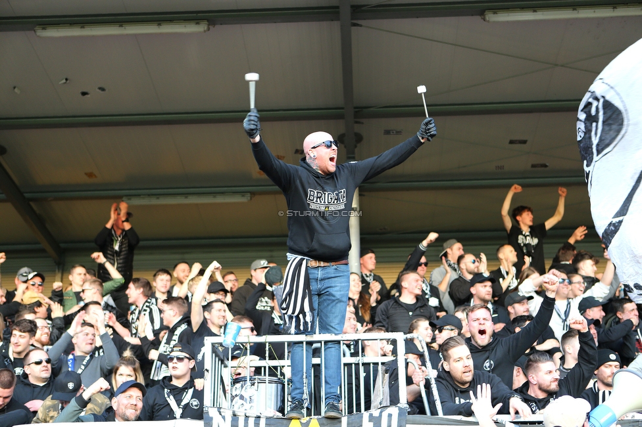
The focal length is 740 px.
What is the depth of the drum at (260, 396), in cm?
525.8
